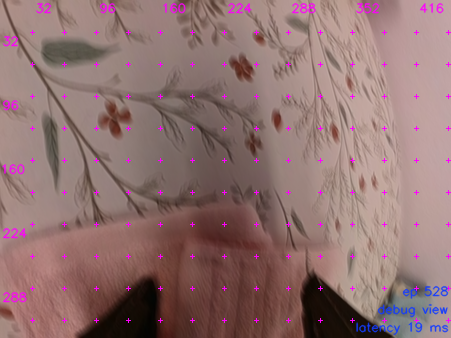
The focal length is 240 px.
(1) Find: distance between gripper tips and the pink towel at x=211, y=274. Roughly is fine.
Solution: 1 cm
